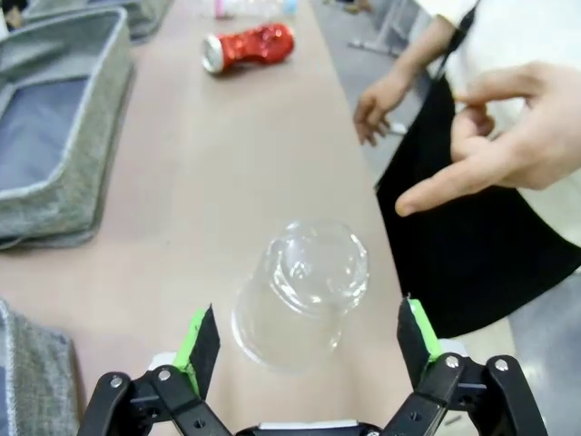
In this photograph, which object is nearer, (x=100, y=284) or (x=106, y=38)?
(x=100, y=284)

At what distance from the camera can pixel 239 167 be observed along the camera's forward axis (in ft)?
1.085

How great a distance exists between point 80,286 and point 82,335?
0.042 meters

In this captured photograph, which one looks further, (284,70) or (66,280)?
(284,70)

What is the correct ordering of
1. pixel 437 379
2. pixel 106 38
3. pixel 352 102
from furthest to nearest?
pixel 352 102
pixel 106 38
pixel 437 379

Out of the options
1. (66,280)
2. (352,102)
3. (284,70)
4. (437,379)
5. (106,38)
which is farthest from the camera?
(352,102)

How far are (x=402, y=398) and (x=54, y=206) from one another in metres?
0.314

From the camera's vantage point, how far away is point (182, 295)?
254mm

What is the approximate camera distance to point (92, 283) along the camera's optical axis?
24.3cm

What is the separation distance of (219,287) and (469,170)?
20.2 cm

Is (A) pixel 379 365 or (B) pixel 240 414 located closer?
(B) pixel 240 414

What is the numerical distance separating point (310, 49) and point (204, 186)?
12.54 inches

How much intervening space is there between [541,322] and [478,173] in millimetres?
1548

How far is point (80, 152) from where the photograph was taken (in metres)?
0.231

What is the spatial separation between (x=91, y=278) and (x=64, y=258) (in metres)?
0.035

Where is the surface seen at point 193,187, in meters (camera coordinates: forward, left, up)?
(0.309, 0.090, 0.035)

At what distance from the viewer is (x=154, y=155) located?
1.054ft

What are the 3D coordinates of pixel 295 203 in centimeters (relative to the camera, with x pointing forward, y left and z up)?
(31.9, -0.7, 2.0)

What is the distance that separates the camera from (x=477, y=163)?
0.167 m

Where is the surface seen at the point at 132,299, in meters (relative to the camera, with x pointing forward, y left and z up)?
(0.244, 0.125, -0.060)

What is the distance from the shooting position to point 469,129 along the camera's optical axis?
0.644 ft

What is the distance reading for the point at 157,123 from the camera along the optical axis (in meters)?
0.346

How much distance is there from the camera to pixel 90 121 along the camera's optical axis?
0.246 metres
